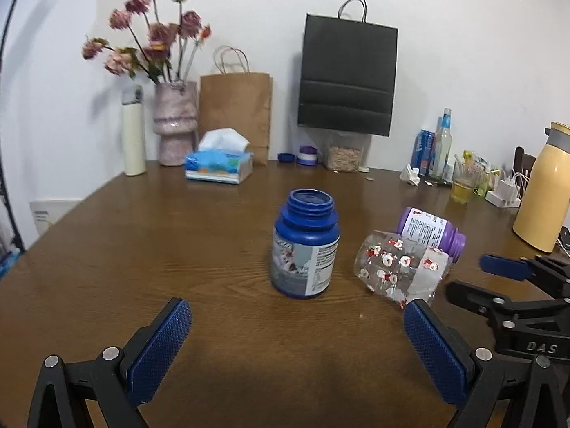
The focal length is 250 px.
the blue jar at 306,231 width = 2.3 inches
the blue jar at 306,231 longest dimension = 4.2 inches
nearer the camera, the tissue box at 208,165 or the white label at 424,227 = The white label
